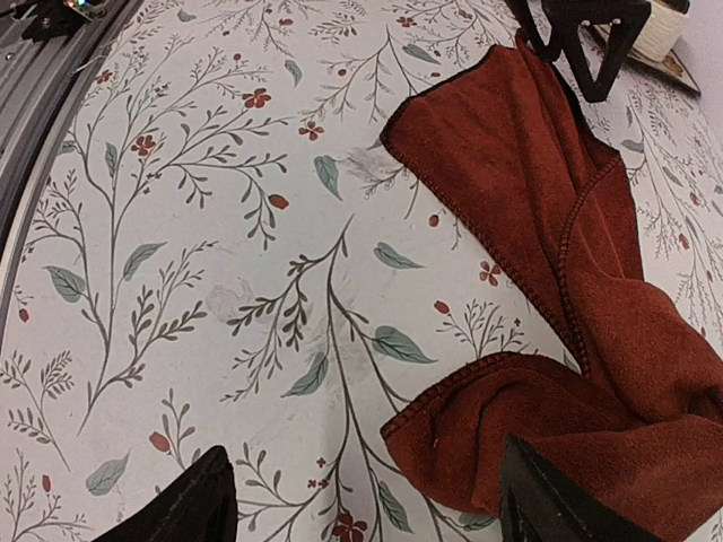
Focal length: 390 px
Prompt: Estimate depth: the towel near (498, 140). In millimetres, please.
Response: 237 mm

Prompt: Compute the up-down displacement of the towel near (498, 140) from the gripper's pointing axis in the gripper frame. In millimetres, please.
Response: 64 mm up

Prompt: Tell me whether the towel near (498, 140) is left or right of the end effector.
Response: right

